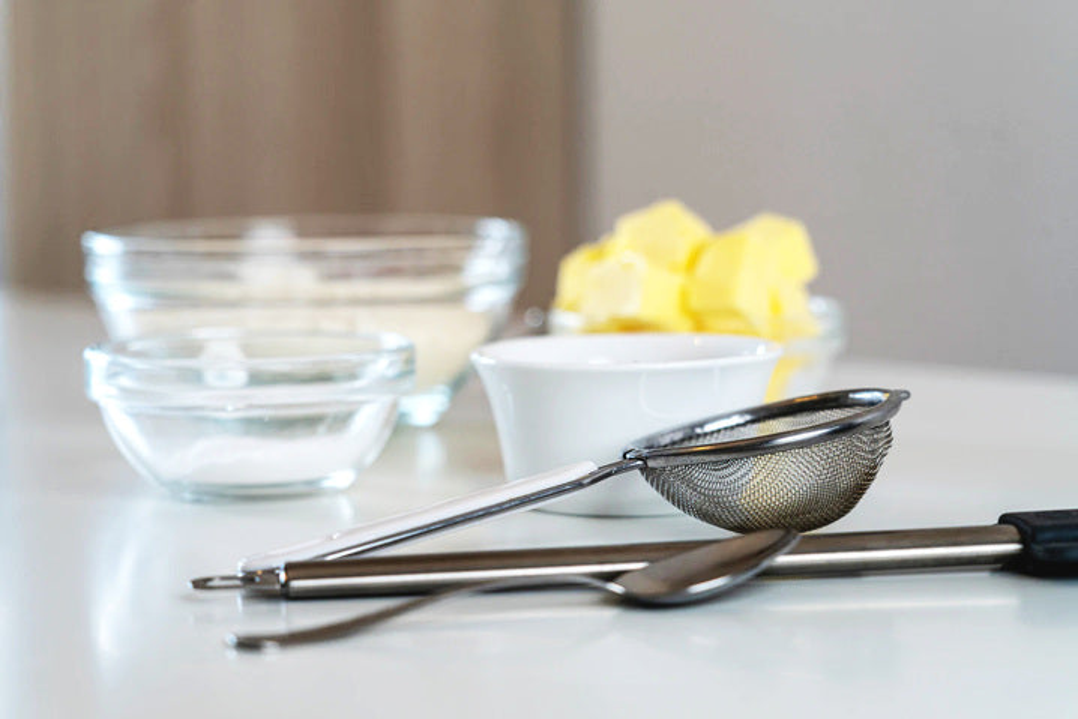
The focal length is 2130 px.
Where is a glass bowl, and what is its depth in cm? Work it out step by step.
Position in the image: (320, 284)
Opposite edges: (86, 269), (515, 293)
Span in the image = sqrt((515 - 86)^2 + (293 - 269)^2) = 430 px
Physical span: about 12.7 cm
Distance = focal length * physical span / span in the image = 2130 * 12.7 / 430 = 62.9 cm
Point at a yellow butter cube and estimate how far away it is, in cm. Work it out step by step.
Position in the image: (632, 296)
Opposite edges: (583, 285), (683, 305)
Span in the image = sqrt((683 - 583)^2 + (305 - 285)^2) = 102 px
Physical span: about 2.9 cm
Distance = focal length * physical span / span in the image = 2130 * 2.9 / 102 = 60.6 cm
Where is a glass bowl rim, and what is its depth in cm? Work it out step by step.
Position in the image: (307, 234)
Opposite edges: (81, 237), (526, 231)
Span in the image = sqrt((526 - 81)^2 + (237 - 231)^2) = 445 px
Physical span: about 15.2 cm
Distance = focal length * physical span / span in the image = 2130 * 15.2 / 445 = 72.8 cm
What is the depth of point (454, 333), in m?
0.62
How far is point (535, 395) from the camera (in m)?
0.52
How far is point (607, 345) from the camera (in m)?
0.57
